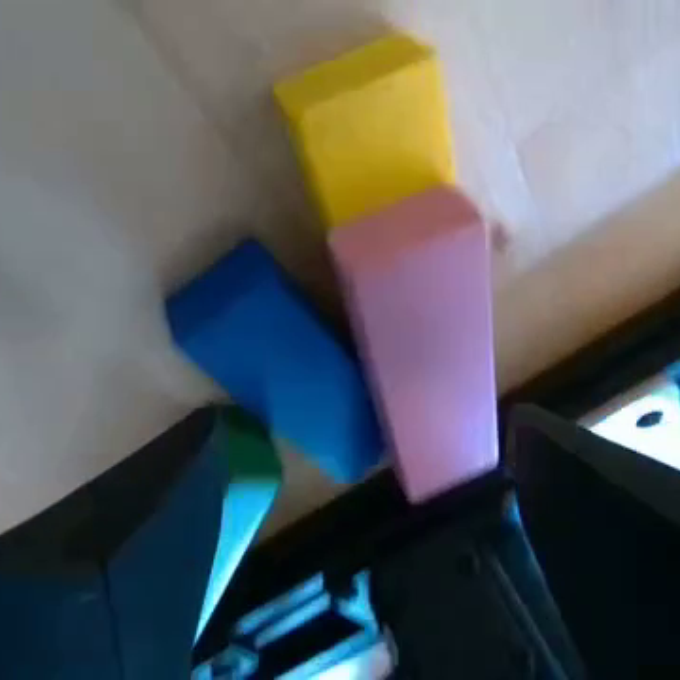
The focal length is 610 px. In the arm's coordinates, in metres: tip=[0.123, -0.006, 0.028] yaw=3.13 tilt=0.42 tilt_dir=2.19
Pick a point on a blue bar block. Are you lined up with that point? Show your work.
Blue bar block: pixel (248, 329)
Spot straight below the gripper: (325, 356)
Error right in the picture: about -0.016 m
Error up in the picture: about 0.010 m
Picture right, in the arm's axes = (cos(yaw), sin(yaw)) = (cos(3.13), sin(3.13)) = (-1.000, 0.012)
Picture up, in the arm's axes = (-sin(yaw), cos(yaw)) = (-0.012, -1.000)
Move = error right * picture right + error up * picture up = -0.016 * (-1.000, 0.012) + 0.010 * (-0.012, -1.000) = (0.016, -0.010) m
Target = tip + move = (0.123, -0.006) + (0.016, -0.010) = (0.139, -0.016) m
Distance to move = sqrt(0.016^2 + (-0.010)^2) = 0.019 m
Lined up (within 0.02 m)? 0.019 < 0.02, so yes
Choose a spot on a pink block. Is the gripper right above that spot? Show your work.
Pink block: pixel (410, 254)
Spot straight below the gripper: (325, 356)
Error right in the picture: about 0.010 m
Error up in the picture: about 0.031 m
Picture right, in the arm's axes = (cos(yaw), sin(yaw)) = (cos(3.13), sin(3.13)) = (-1.000, 0.012)
Picture up, in the arm's axes = (-sin(yaw), cos(yaw)) = (-0.012, -1.000)
Move = error right * picture right + error up * picture up = 0.010 * (-1.000, 0.012) + 0.031 * (-0.012, -1.000) = (-0.010, -0.031) m
Target = tip + move = (0.123, -0.006) + (-0.010, -0.031) = (0.113, -0.037) m
Distance to move = sqrt((-0.010)^2 + (-0.031)^2) = 0.033 m
Lined up (within 0.02 m)? 0.033 >= 0.02, so no
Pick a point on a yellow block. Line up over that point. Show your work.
Yellow block: pixel (365, 102)
Spot straight below the gripper: (325, 356)
Error right in the picture: about 0.004 m
Error up in the picture: about 0.051 m
Picture right, in the arm's axes = (cos(yaw), sin(yaw)) = (cos(3.13), sin(3.13)) = (-1.000, 0.012)
Picture up, in the arm's axes = (-sin(yaw), cos(yaw)) = (-0.012, -1.000)
Move = error right * picture right + error up * picture up = 0.004 * (-1.000, 0.012) + 0.051 * (-0.012, -1.000) = (-0.005, -0.051) m
Target = tip + move = (0.123, -0.006) + (-0.005, -0.051) = (0.118, -0.057) m
Distance to move = sqrt((-0.005)^2 + (-0.051)^2) = 0.051 m
Lined up to begin with (within 0.02 m)? 0.051 >= 0.02, so no
